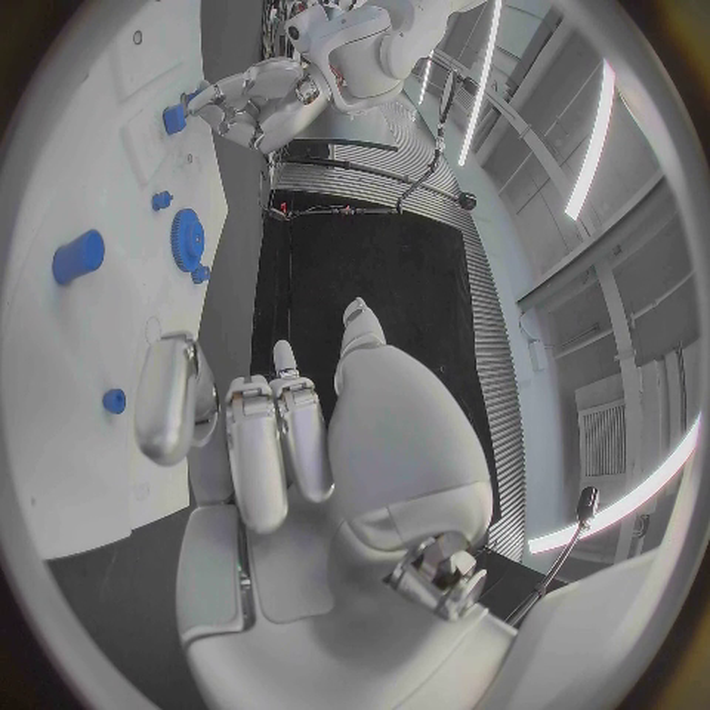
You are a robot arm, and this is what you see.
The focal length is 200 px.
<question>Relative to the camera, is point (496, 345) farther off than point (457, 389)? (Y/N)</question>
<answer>Y</answer>
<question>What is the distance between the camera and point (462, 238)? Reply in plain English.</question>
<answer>From the look of it, point (462, 238) is 1.298 metres from the camera.</answer>
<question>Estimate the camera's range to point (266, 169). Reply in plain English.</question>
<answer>In this image, the depth of point (266, 169) is roughly 0.560 metres.</answer>
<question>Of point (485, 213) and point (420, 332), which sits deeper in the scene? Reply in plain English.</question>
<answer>Comparing how far point (485, 213) and point (420, 332) are from the camera, the farther is point (485, 213).</answer>
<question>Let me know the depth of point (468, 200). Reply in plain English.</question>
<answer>Seen from the camera, point (468, 200) lies at a depth of 0.895 metres.</answer>
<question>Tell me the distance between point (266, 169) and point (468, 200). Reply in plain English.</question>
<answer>Measured in 3D, the distance from point (266, 169) to point (468, 200) is 1.047 metres.</answer>
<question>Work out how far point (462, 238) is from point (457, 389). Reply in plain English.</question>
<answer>Going straight from point (462, 238) to point (457, 389) covers 0.933 metres.</answer>
